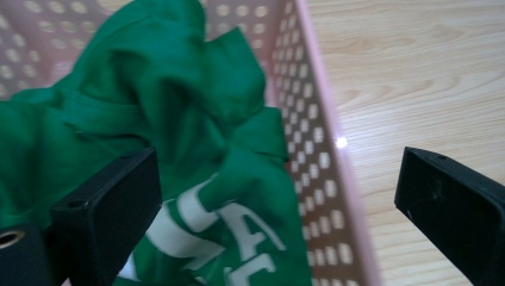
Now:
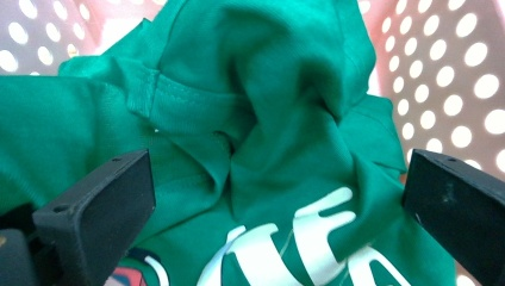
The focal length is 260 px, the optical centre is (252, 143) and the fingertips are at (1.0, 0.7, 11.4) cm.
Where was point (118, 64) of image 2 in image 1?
[61, 94]
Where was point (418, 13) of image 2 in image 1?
[291, 46]
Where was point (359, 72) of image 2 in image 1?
[249, 89]
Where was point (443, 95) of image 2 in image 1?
[308, 105]
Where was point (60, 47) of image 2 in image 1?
[13, 83]
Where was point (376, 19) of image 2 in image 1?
[269, 51]
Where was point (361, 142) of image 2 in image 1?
[254, 139]
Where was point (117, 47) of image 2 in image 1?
[63, 81]
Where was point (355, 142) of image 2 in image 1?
[250, 139]
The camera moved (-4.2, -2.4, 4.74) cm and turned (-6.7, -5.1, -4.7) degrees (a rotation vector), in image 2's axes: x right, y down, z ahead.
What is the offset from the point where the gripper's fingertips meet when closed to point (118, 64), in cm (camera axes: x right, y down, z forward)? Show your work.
In image 1: (61, 94)
Lens distortion: small, but there's too little parallax to triangulate reliably
Depth by eye ≈ 12.9 cm
Right of the camera = (x − centre x) × depth / focal length = (118 − 252) × 12.9 / 260 = -6.6 cm
Down from the camera = (y − centre y) × depth / focal length = (64 − 143) × 12.9 / 260 = -3.9 cm
From the fingertips = (right, down, depth) − fingertips = (-6.6, -3.9, 12.9) − (1.0, 0.7, 11.4) = (-7.6, -4.6, 1.5) cm
Between the fingers? no
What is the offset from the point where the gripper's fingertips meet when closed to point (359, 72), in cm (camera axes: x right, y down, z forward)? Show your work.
In image 1: (249, 89)
Lens distortion: small
Without the rotation = (249, 89) rotated by (6.7, 5.1, 4.7) degrees = (278, 57)
Parallax in x = 278 − 359 = -81 px
Pixels from centre = 278 − 252 = 26 px
Depth = (focal length × move right − pixels from centre × move ahead) / parallax = (260 × (-4.2) − 26 × 4.74) / (-81) = (-1092 − 123.24) / (-81) = -1215.24 / (-81) = 15.0 cm
Right of the camera = (x − centre x) × depth / focal length = (359 − 252) × 15.0 / 260 = 6.2 cm
Down from the camera = (y − centre y) × depth / focal length = (72 − 143) × 15.0 / 260 = -4.1 cm
From the fingertips = (right, down, depth) − fingertips = (6.2, -4.1, 15.0) − (1.0, 0.7, 11.4) = (5.2, -4.8, 3.6) cm
Between the fingers? no
